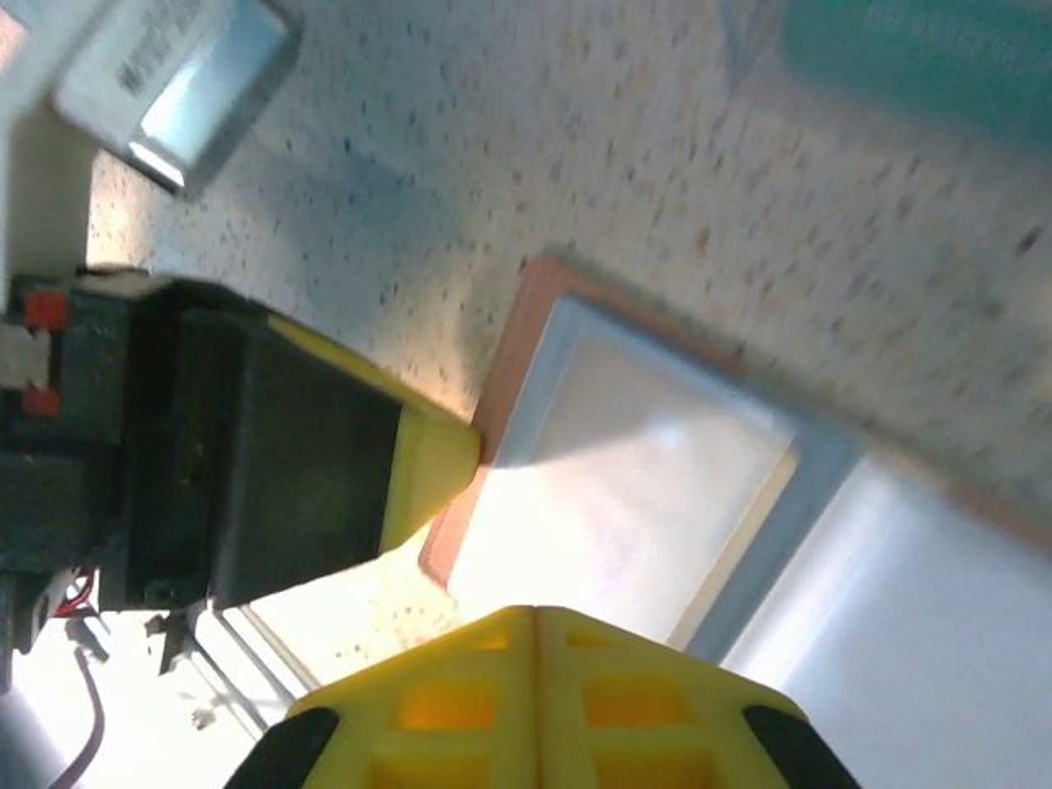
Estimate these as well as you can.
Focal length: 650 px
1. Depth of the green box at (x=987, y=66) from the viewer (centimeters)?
10.7 centimeters
